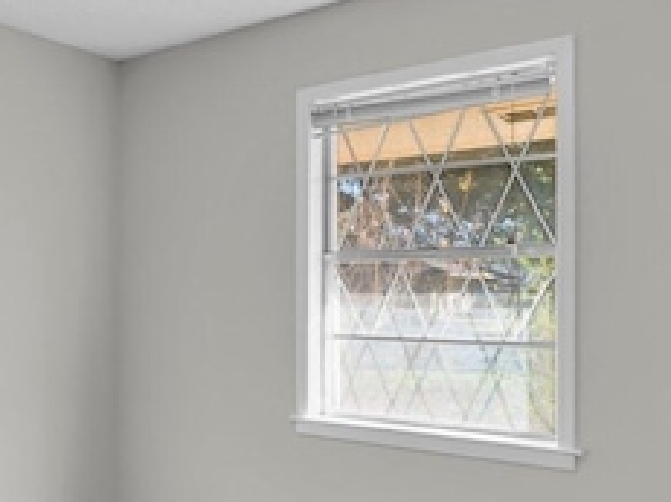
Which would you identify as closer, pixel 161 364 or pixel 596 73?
pixel 596 73

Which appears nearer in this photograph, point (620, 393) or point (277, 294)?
point (620, 393)

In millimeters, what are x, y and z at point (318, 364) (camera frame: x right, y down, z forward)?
(-101, 485, 3427)

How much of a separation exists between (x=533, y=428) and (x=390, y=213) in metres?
0.98

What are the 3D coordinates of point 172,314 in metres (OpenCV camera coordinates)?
(-0.79, 0.31, 3.74)

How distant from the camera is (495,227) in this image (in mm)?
3153

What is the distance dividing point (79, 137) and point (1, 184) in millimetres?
563

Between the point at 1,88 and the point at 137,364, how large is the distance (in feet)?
4.79

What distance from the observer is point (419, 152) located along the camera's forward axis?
333cm

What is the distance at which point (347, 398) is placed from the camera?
3413mm

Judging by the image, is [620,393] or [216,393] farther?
[216,393]

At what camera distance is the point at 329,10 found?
3.41m

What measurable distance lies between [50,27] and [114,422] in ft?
6.29

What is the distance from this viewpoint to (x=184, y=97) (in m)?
3.77

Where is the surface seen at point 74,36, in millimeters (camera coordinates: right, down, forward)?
(-1205, -981, 3551)

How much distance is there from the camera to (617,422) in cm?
281

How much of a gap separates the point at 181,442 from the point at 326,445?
0.78 metres

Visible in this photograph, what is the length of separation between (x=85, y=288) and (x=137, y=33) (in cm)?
121

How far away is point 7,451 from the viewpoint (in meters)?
3.25

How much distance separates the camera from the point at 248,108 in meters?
3.59

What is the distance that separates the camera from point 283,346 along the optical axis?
344 centimetres
